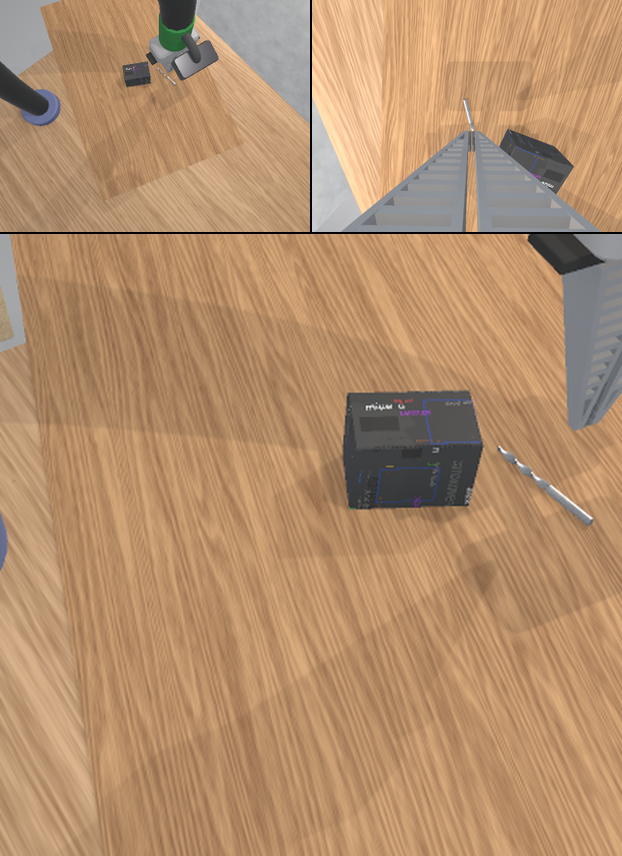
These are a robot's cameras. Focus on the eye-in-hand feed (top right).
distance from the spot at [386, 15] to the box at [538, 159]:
213 millimeters
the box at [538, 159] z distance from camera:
172 millimeters
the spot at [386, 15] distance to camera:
184 millimeters
